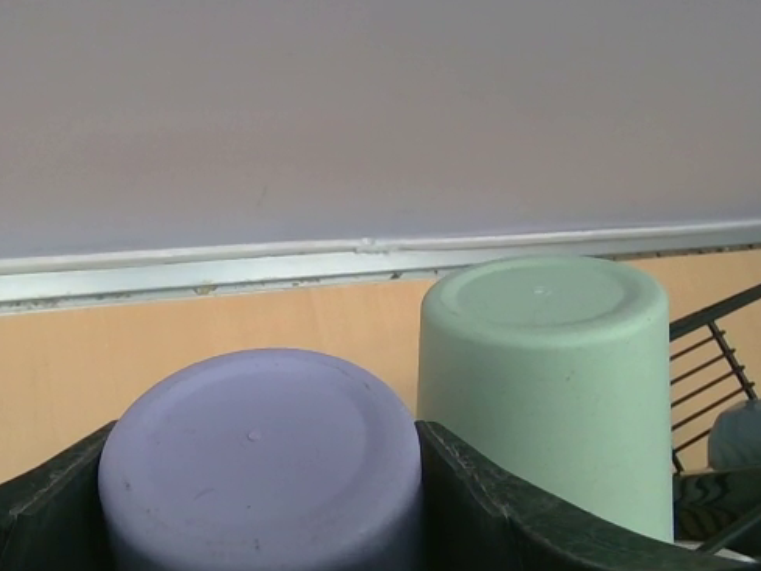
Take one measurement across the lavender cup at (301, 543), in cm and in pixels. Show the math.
True span ~ 5.4 cm
Endpoints: (116, 564), (421, 531)
Span in pixels = sqrt((421 - 116)**2 + (564 - 531)**2) = 307 px
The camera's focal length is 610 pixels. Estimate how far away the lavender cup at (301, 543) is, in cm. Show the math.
Depth = focal length * true span / span in pixels = 610 * 5.4 / 307 = 10.7 cm
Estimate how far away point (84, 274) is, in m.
0.449
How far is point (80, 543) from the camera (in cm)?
10.5
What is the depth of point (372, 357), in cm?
48.7
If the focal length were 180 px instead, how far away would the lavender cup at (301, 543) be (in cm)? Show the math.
Depth = focal length * true span / span in pixels = 180 * 5.4 / 307 = 3.2 cm
